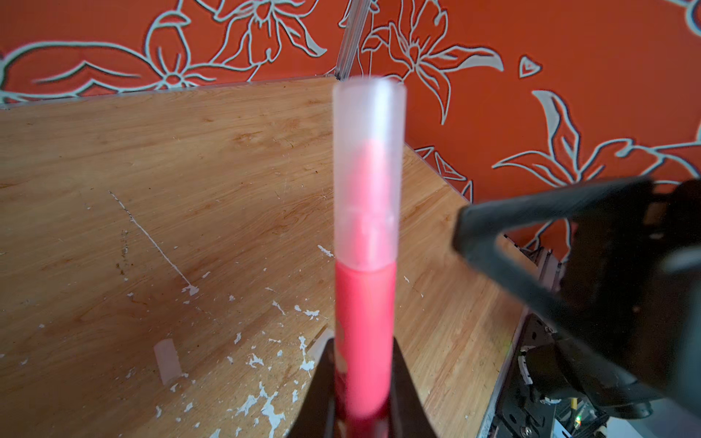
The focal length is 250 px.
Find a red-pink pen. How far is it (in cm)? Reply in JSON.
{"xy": [368, 101], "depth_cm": 4.6}
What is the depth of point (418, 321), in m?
0.368
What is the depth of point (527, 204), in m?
0.083
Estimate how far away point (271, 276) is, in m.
0.333
